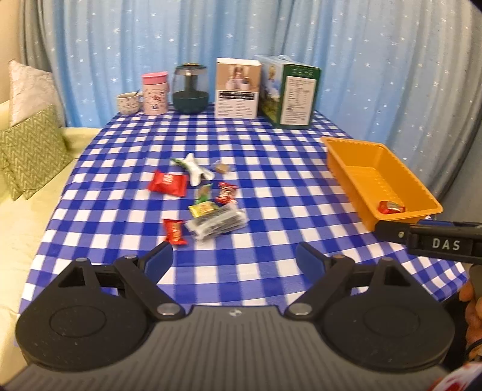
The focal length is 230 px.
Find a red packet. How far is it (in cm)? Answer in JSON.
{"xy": [167, 182], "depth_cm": 38.4}
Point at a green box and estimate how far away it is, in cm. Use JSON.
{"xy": [289, 92], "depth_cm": 58.1}
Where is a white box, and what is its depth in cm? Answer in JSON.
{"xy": [238, 87], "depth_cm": 63.5}
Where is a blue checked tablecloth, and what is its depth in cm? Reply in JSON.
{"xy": [271, 192], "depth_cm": 42.1}
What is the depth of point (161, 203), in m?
0.37
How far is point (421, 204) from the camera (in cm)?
36.3
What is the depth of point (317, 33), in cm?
70.2
